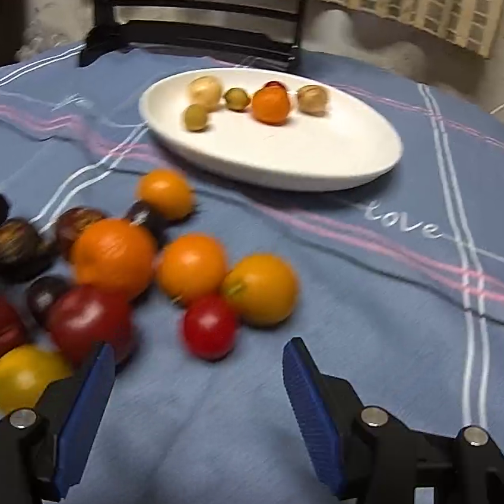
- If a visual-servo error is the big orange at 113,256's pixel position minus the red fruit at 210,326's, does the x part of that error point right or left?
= left
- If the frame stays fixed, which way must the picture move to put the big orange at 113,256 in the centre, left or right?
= right
